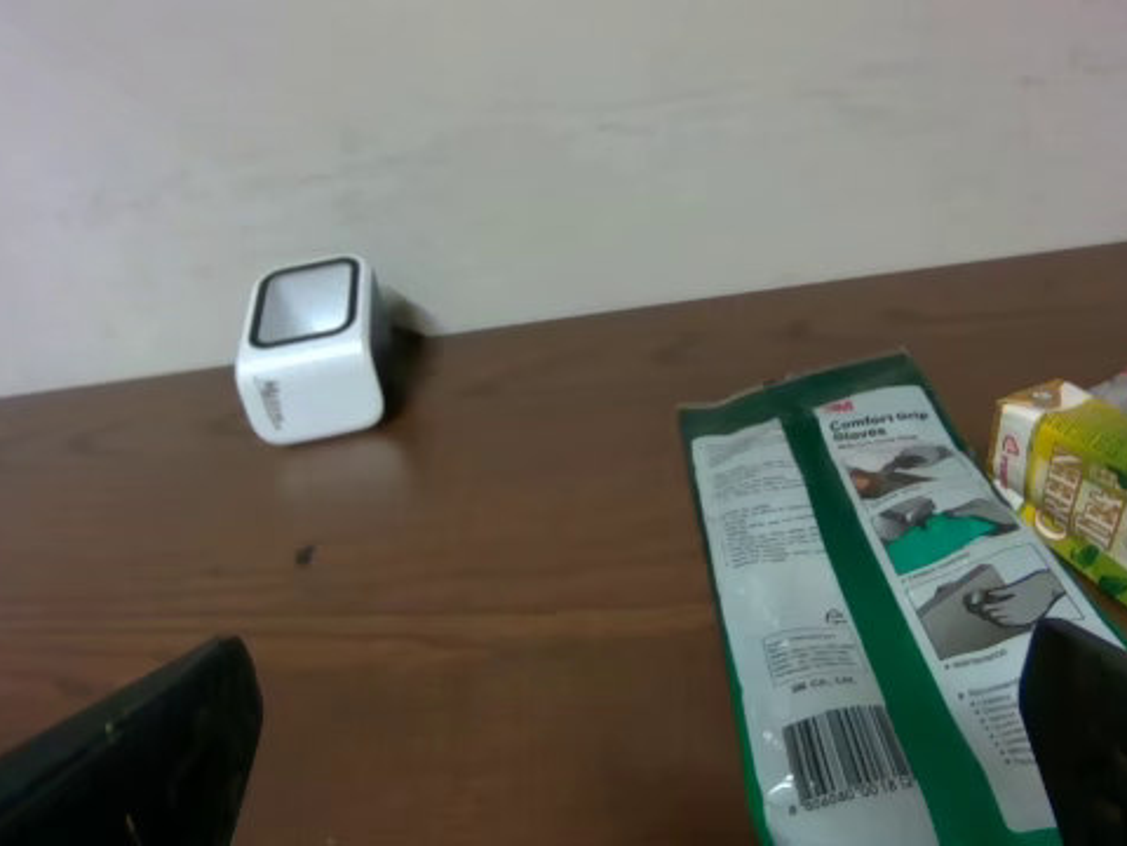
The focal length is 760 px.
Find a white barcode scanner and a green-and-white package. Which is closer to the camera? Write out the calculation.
White barcode scanner: at (315, 337), depth ≈ 48.8 cm
Green-and-white package: at (891, 583), depth ≈ 30.7 cm
Compare the depths: 30.7 < 48.8
Closer to the camera: green-and-white package
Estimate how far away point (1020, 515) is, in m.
0.311
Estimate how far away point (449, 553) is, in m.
0.392
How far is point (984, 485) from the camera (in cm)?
33.5
